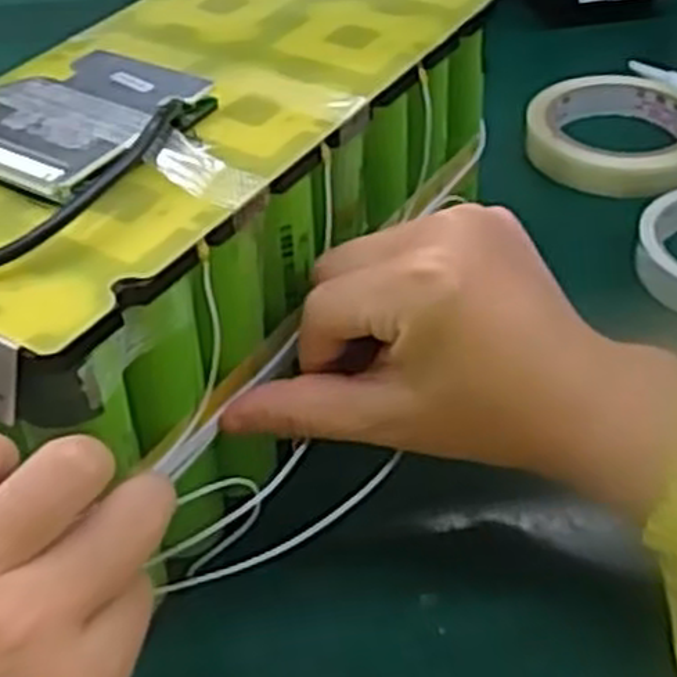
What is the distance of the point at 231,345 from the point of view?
35.9 cm

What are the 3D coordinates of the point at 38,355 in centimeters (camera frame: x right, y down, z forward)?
(-8.2, 0.4, 28.2)

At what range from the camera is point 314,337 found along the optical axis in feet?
1.160

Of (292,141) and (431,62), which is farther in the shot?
(431,62)

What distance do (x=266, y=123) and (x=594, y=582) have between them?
0.205 m

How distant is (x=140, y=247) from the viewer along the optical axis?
31.5cm

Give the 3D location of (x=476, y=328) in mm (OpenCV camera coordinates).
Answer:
(43, -3, 327)

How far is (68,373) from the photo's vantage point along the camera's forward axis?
0.288 m

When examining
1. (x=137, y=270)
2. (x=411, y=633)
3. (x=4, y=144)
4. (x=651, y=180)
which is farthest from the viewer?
(x=651, y=180)

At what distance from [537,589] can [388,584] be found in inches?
2.13

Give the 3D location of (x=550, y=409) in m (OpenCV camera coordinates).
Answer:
(0.067, 0.022, 0.337)

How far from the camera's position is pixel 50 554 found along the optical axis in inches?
10.62

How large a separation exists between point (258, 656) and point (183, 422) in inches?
3.48

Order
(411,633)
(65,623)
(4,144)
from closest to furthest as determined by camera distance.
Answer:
(65,623) → (4,144) → (411,633)

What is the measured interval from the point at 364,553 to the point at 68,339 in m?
0.168

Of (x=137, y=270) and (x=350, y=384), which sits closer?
(x=137, y=270)

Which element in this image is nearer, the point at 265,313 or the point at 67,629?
the point at 67,629

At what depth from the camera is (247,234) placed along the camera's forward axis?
0.342m

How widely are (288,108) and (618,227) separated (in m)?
0.263

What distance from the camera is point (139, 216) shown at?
0.327 metres

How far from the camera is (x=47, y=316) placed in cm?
29.0

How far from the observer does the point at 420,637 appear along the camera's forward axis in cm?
37.6

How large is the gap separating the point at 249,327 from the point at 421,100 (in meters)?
0.120
